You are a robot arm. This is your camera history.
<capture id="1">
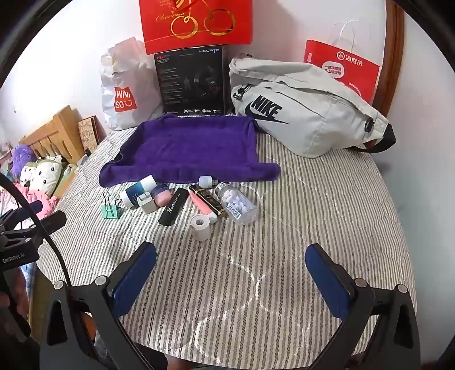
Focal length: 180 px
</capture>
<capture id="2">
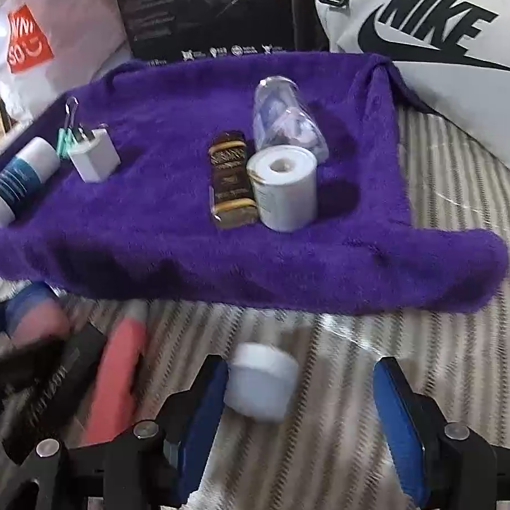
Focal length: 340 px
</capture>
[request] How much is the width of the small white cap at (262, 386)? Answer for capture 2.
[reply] About 24 mm.
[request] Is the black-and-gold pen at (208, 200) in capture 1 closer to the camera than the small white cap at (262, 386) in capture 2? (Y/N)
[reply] N.
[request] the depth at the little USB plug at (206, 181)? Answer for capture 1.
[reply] About 318 mm.
